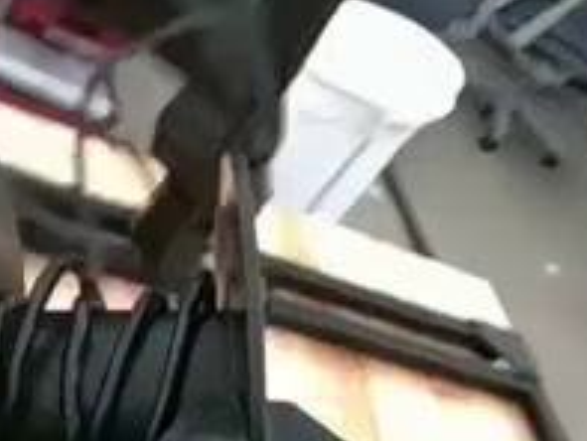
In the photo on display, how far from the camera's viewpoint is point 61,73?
2.198 metres

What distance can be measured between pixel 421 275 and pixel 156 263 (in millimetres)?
340

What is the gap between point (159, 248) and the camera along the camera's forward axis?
0.729 meters

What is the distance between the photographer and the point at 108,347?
119 mm

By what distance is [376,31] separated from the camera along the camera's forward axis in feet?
6.727

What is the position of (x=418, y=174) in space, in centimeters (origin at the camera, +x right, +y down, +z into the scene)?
(39.1, -14.6, 325.3)

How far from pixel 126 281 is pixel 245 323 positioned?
25.47 inches

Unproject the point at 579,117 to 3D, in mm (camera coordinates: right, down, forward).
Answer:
(1224, -442, 4460)

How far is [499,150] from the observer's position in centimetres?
379.1

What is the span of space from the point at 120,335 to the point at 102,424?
0.042ft

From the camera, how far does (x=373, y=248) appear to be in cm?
97.4

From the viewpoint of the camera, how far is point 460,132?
3.718 metres

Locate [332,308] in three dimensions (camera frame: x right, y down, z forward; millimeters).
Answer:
(30, 77, 842)

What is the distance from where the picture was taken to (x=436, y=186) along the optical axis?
323.8 centimetres

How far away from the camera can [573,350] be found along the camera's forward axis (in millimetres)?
2854

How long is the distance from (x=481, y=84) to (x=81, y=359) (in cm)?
391.5

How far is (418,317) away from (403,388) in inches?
3.58
